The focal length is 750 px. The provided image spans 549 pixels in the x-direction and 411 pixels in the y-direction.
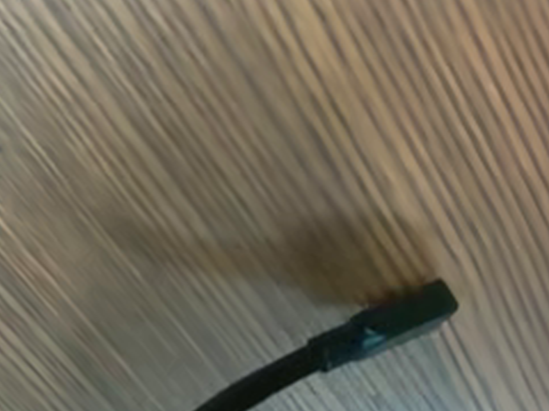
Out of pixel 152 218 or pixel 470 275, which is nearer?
pixel 152 218

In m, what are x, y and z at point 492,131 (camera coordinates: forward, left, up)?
(0.160, -0.043, 0.015)

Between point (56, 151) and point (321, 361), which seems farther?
point (321, 361)

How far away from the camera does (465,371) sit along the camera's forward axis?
0.18m

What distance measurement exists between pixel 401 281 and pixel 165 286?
0.166ft

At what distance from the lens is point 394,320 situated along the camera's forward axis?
0.17 meters

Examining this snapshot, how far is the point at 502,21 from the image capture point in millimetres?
153

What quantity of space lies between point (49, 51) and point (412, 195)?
0.258 feet

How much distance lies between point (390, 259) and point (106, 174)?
6.3cm

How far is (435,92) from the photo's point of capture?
155 millimetres

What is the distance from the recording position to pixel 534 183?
0.545ft

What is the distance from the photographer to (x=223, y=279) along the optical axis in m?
0.16

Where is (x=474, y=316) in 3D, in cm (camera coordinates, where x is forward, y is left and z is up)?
(17.3, -4.3, -2.4)

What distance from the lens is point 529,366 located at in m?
0.18

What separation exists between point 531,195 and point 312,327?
53mm

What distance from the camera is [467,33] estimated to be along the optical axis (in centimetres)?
15.3

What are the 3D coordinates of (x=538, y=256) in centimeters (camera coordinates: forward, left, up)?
(17.2, -5.5, -1.1)

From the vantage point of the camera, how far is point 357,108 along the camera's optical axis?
5.98 inches

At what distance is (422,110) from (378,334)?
48 millimetres
